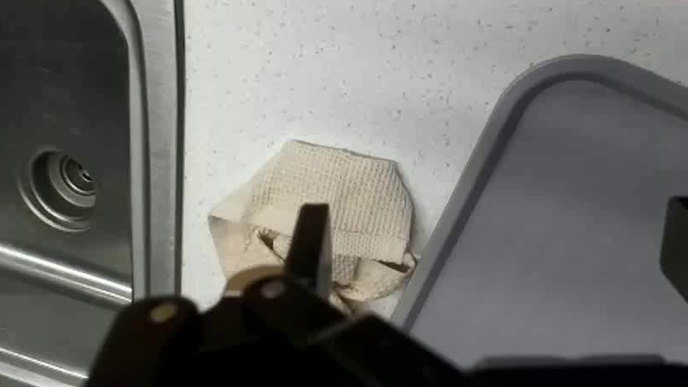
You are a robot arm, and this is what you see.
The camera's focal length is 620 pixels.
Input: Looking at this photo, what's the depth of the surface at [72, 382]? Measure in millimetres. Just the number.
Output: 698
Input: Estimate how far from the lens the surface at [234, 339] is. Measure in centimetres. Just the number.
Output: 11.2
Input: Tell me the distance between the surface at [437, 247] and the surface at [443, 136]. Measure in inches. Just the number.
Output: 3.4
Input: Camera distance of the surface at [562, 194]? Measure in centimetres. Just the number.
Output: 42.9
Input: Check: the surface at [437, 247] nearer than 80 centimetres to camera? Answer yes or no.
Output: yes
